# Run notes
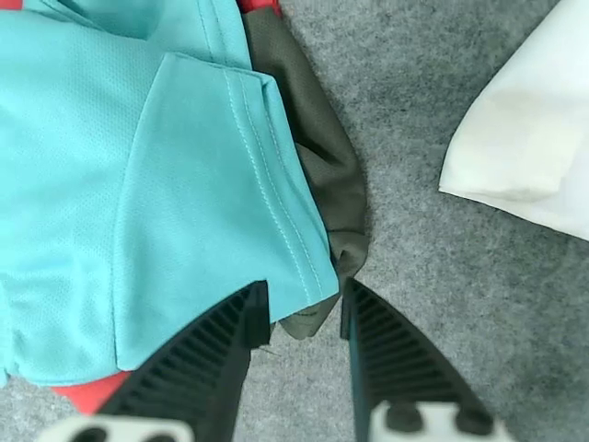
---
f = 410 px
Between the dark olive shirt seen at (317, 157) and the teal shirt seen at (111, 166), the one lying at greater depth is the dark olive shirt.
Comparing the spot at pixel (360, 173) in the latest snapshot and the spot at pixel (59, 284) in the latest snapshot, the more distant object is the spot at pixel (360, 173) in the latest snapshot.
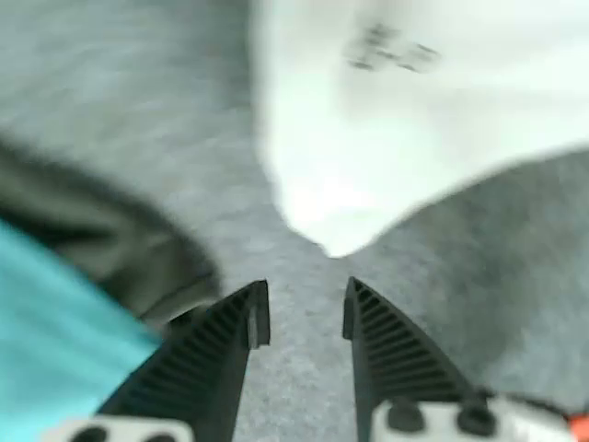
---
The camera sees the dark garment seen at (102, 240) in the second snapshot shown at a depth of 175 mm.
